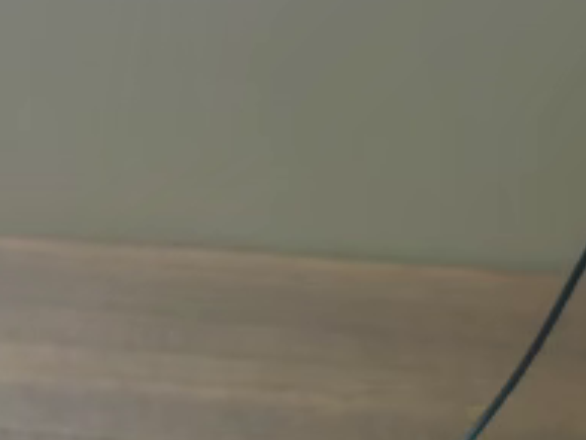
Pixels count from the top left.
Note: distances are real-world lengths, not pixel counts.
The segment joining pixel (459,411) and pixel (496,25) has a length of 235mm.
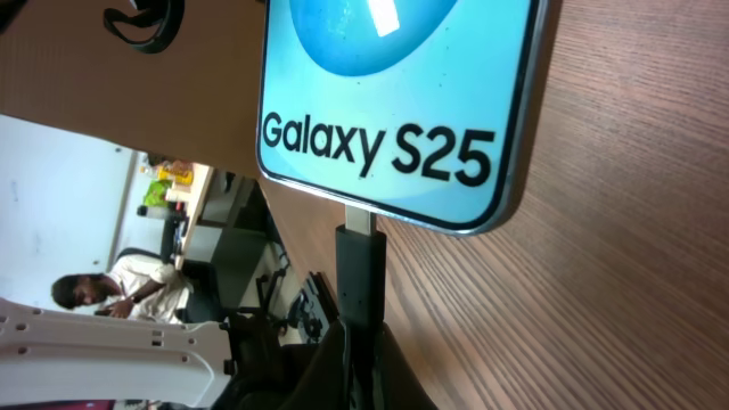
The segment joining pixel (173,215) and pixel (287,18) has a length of 2367mm.
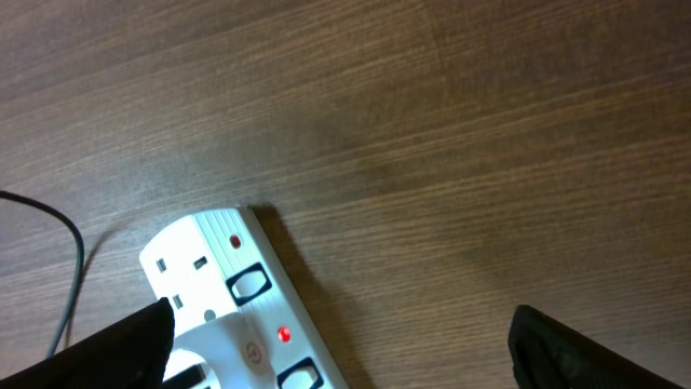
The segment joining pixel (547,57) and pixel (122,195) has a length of 265mm.
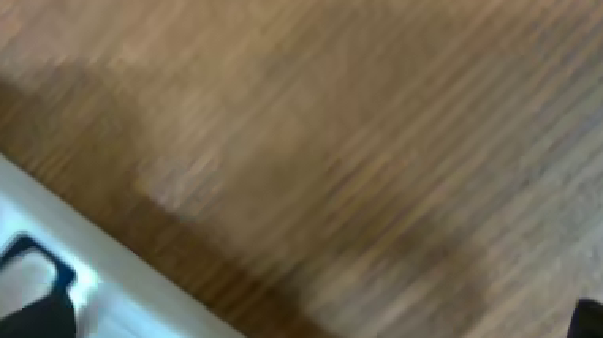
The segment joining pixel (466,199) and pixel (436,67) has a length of 31mm.
